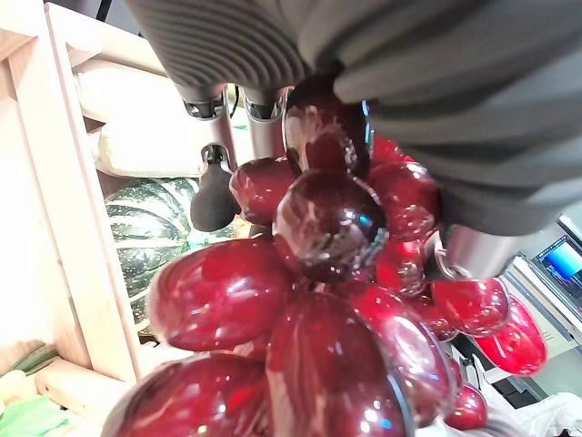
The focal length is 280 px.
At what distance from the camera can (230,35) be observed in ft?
0.200

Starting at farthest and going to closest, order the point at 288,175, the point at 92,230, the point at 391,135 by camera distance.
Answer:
the point at 92,230
the point at 288,175
the point at 391,135

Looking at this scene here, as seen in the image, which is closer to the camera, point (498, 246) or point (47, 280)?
point (498, 246)

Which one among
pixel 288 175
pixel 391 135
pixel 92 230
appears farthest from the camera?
pixel 92 230

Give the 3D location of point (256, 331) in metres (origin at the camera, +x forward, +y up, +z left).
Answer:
(0.066, -0.022, 0.009)

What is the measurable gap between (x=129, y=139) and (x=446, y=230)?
0.354 metres

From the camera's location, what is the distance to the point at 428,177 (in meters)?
0.079

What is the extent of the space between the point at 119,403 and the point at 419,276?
0.302 ft

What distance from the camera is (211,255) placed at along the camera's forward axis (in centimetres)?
6.9

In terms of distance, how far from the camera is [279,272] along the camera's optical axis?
0.226ft

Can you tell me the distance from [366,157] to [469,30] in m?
0.042

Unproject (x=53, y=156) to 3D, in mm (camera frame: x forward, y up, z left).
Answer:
(287, 80, 245)

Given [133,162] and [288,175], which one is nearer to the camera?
[288,175]

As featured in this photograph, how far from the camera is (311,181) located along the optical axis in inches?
2.62

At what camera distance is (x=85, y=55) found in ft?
0.932

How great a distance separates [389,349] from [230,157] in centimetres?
9.1

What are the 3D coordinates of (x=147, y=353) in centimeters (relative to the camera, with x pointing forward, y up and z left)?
(32.7, -13.5, 17.0)

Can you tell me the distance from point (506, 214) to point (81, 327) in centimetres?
42.0

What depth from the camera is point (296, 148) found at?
84 mm

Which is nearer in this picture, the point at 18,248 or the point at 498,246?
the point at 498,246

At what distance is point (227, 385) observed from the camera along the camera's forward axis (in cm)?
6.2

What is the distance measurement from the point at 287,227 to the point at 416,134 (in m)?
0.033

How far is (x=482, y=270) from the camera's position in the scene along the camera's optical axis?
0.261 feet
